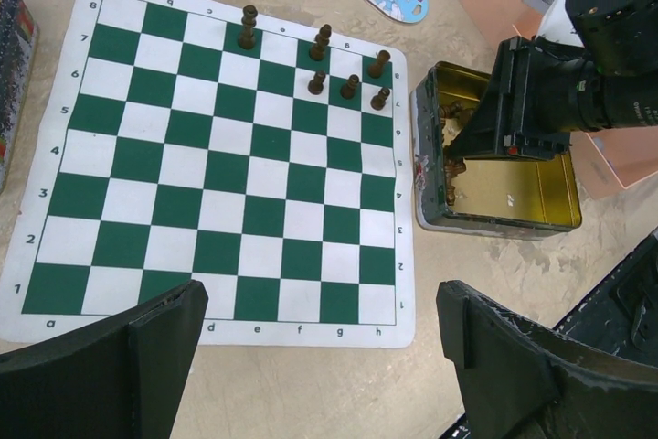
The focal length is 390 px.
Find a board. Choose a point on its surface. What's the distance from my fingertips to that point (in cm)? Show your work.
Where the fingertips would meet: at (326, 290), depth ≈ 14.8 cm
Board: at (220, 178), depth ≈ 35.2 cm
Ahead = object depth - fingertip depth = 35.2 - 14.8 = 20.4 cm
Right of the fingertips ≈ -10.5 cm
Down from the fingertips ≈ -6.5 cm
Straight-line distance = √(ahead² + right² + down²) = √(20.4² + (-10.5)² + (-6.5)²) = 23.8 cm
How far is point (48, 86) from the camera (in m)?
0.327
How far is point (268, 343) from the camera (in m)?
0.330
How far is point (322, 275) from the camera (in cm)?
36.0
